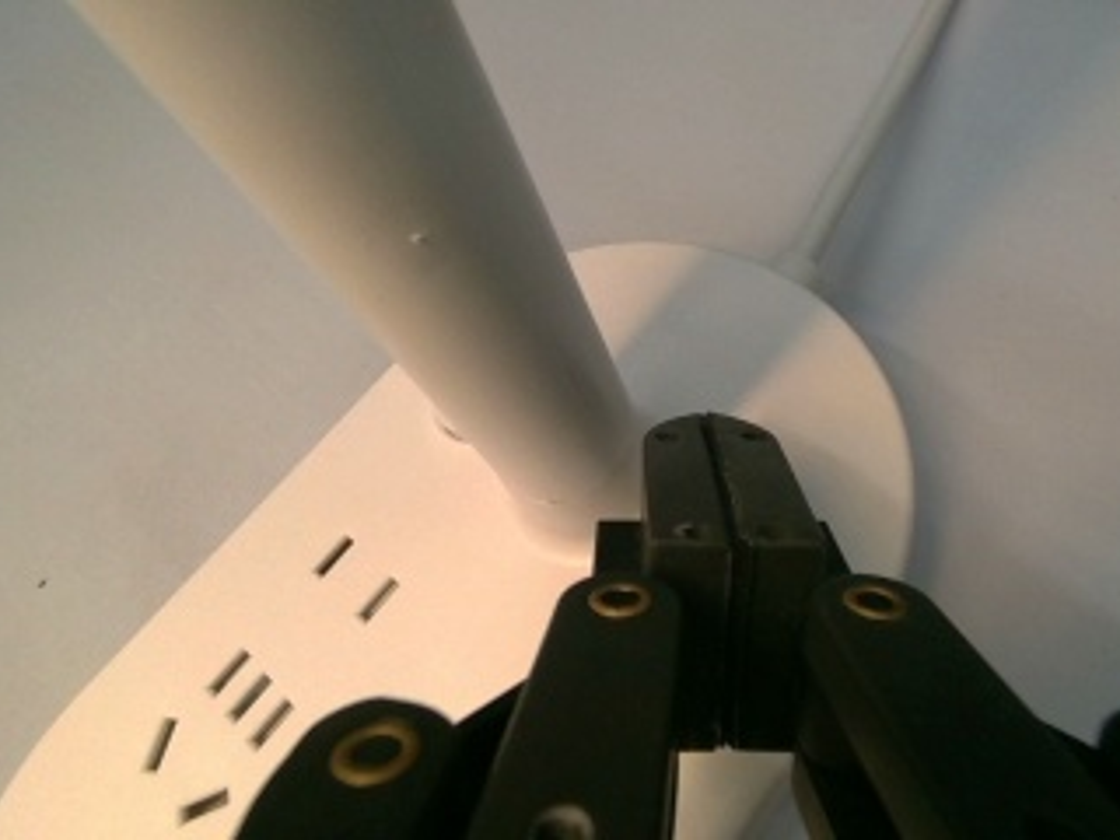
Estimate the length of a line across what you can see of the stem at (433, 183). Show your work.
Real size ≈ 2.0 cm
Edges: (331, 275), (503, 122)
Size in the image = √((503 − 331)² + (275 − 122)²) = 230 px
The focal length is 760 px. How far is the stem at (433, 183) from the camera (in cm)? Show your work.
Depth = focal length × real size / size in the image = 760 × 2.0 / 230 = 6.6 cm
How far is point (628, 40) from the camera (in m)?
0.224
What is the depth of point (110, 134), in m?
0.271
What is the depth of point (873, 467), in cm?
11.5
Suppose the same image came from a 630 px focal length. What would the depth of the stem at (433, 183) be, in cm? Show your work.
Depth = focal length × real size / size in the image = 630 × 2.0 / 230 = 5.5 cm
